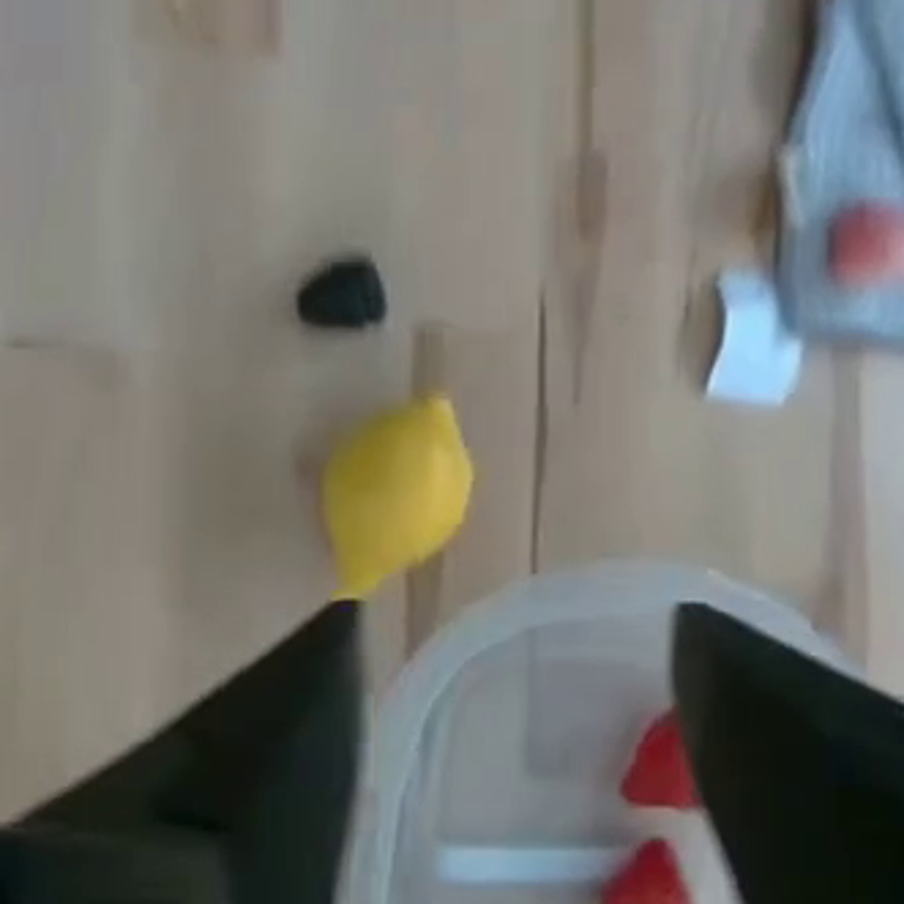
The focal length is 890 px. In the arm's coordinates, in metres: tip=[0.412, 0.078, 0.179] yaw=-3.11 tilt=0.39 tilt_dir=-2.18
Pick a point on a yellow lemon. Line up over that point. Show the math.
Yellow lemon: pixel (397, 479)
Spot straight below the gripper: (365, 524)
Gap right in the image ~ 0.008 m
Gap up in the image ~ 0.014 m
Image right, in the arm's axes = (cos(yaw), sin(yaw)) = (cos(-3.11), sin(-3.11)) = (-1.000, -0.032)
Image up, in the arm's axes = (-sin(yaw), cos(yaw)) = (0.032, -1.000)
Move = gap right * image right + gap up * image up = 0.008 * (-1.000, -0.032) + 0.014 * (0.032, -1.000) = (-0.008, -0.014) m
Goal = tip + move = (0.412, 0.078) + (-0.008, -0.014) = (0.404, 0.064) m
Length of the move = sqrt((-0.008)**2 + (-0.014)**2) = 0.016 m
Lined up before moving (within 0.02 m)? 0.016 < 0.02, so yes
